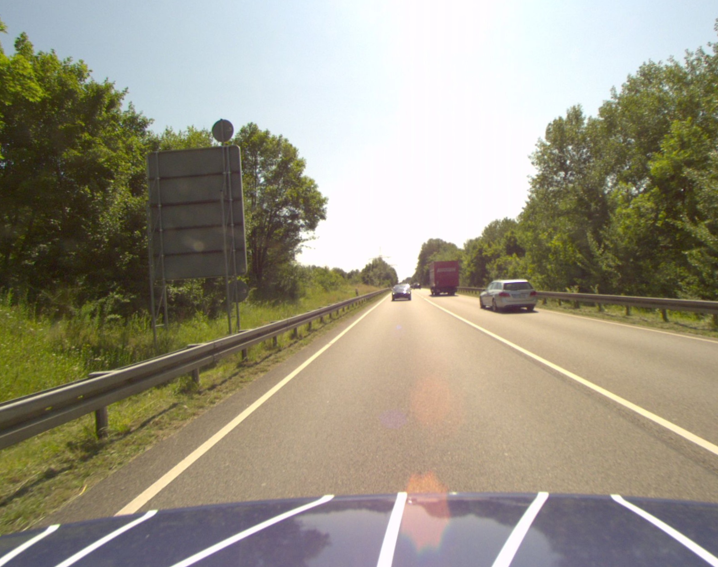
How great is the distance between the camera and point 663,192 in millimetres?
16760

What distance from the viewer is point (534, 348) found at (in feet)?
30.7

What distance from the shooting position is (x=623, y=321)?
13003mm

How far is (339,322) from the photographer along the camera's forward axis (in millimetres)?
17789

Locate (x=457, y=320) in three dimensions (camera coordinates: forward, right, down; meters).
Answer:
(16.80, 4.13, 1.53)

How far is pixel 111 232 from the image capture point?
40.8 ft

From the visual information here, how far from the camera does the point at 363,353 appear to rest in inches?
395

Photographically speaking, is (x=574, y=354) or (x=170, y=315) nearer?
(x=574, y=354)

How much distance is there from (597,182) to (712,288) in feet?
33.5

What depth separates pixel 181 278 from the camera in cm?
1150

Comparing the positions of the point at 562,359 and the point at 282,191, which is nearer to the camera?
the point at 562,359

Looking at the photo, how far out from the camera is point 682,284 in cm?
1603

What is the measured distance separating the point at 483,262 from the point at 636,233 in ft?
116

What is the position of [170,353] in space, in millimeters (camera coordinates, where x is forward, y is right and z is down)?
(10791, -4543, 1737)

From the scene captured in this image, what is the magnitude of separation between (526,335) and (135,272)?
11.4 meters

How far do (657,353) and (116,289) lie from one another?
13.4 m

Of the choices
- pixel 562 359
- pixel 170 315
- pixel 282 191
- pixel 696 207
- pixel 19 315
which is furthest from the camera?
pixel 282 191

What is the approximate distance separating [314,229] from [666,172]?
19.9 m

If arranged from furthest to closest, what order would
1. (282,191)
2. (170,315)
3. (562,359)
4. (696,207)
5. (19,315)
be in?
1. (282,191)
2. (696,207)
3. (170,315)
4. (19,315)
5. (562,359)

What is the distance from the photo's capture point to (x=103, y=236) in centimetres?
1240

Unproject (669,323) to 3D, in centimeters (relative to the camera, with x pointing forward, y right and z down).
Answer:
(1145, 924, 119)

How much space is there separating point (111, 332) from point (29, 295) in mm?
2631

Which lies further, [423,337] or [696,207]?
[696,207]
